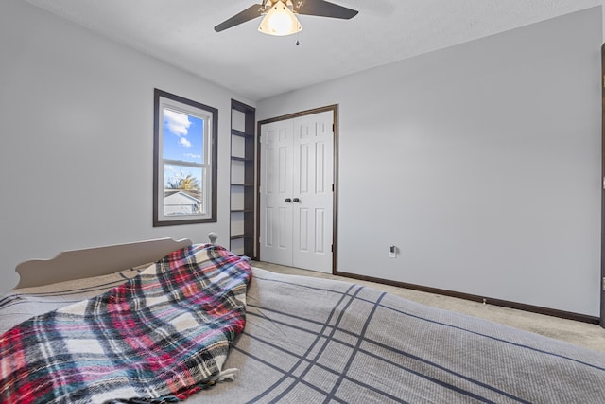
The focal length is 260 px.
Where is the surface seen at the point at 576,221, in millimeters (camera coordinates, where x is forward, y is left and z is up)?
(2178, -2265, -164)

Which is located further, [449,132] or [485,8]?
[449,132]

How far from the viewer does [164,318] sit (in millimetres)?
1009

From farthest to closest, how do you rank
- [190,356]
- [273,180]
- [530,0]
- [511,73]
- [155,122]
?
[273,180]
[155,122]
[511,73]
[530,0]
[190,356]

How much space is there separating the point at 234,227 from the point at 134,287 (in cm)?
292

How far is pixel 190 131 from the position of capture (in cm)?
335

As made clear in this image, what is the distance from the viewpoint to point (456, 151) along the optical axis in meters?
2.67

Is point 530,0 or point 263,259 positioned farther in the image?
point 263,259

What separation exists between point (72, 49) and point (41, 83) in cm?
42

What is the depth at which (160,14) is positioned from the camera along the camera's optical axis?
2.23 metres

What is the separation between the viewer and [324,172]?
3.56m

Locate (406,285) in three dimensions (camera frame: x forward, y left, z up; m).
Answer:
(2.93, -1.16, -0.93)

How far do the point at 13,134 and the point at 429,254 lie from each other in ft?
12.5

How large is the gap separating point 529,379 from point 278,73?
3.46 metres

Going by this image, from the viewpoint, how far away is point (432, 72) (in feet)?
9.19

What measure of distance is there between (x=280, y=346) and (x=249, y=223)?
3472mm

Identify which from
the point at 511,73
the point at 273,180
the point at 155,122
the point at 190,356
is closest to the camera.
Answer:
the point at 190,356

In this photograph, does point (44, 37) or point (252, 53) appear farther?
point (252, 53)

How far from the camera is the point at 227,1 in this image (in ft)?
6.73

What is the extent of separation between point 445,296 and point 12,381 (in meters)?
3.03

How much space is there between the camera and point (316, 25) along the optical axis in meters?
2.35

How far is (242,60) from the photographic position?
2969 millimetres

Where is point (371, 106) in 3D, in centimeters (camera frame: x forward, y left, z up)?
(319, -83, 116)
